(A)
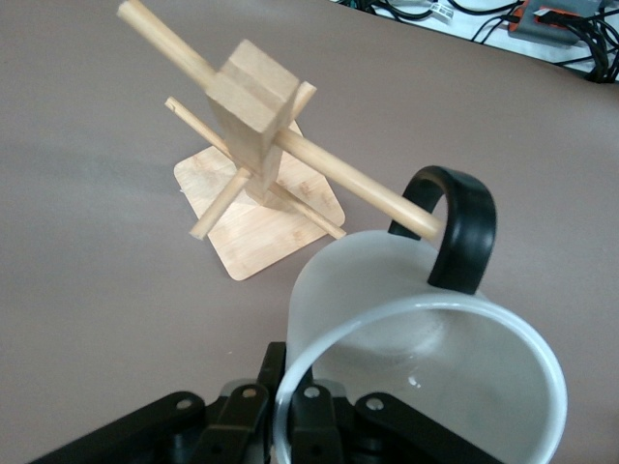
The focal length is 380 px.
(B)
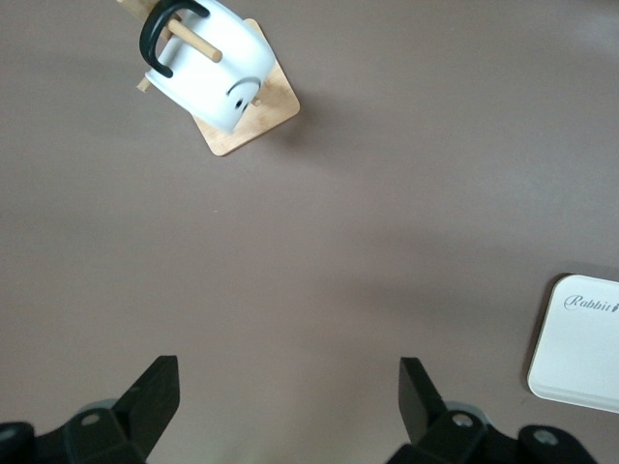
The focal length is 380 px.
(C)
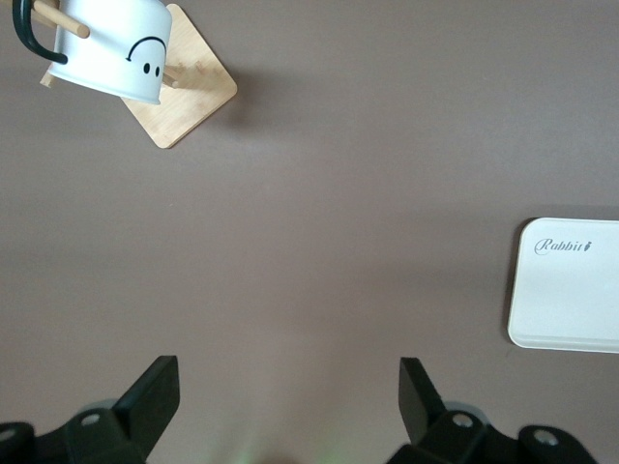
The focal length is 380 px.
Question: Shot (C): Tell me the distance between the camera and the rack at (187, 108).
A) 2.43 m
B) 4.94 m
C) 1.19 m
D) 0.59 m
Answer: D)

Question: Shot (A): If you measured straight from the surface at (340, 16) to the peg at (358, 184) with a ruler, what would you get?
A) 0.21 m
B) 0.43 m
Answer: B)

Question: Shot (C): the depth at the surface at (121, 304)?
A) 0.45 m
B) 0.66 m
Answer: B)

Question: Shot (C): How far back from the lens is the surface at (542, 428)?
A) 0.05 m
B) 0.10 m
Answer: B)

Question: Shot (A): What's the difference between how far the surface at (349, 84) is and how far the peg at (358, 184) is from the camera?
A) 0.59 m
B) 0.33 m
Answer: B)

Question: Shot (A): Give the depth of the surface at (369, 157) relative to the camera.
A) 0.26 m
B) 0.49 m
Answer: B)

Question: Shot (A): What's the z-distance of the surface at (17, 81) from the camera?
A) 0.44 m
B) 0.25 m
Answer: A)

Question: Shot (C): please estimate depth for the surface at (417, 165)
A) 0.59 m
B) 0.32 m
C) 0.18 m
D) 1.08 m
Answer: A)

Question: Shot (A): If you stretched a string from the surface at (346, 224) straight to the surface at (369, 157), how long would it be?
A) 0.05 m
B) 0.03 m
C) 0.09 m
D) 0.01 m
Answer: C)

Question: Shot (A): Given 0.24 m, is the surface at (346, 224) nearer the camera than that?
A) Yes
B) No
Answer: B)

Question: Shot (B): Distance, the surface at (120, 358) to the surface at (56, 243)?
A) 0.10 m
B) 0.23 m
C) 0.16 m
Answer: B)

